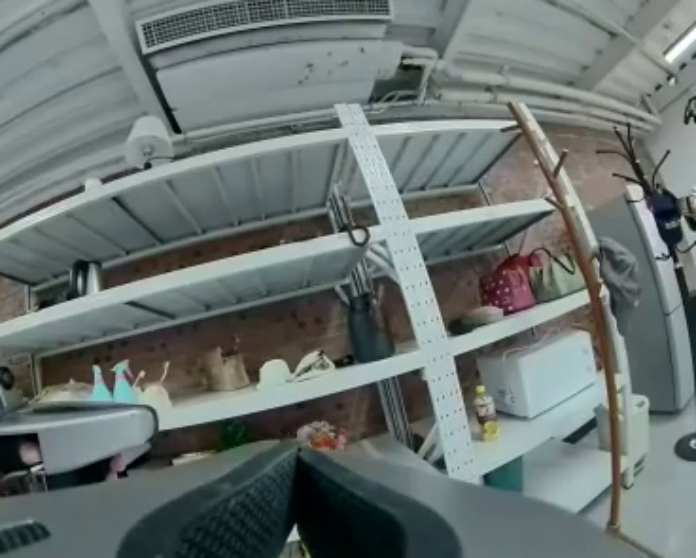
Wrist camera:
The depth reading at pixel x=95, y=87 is 114.9 centimeters.
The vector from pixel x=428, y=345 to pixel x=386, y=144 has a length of 83.6 centimeters.
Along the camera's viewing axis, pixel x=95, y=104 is 124.8 centimeters out.
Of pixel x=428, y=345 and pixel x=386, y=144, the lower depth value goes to pixel x=428, y=345.
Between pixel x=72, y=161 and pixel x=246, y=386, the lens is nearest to pixel x=246, y=386.
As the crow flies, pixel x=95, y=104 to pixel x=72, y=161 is 58.0 centimeters.
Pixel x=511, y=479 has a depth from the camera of 100.9 centimeters.
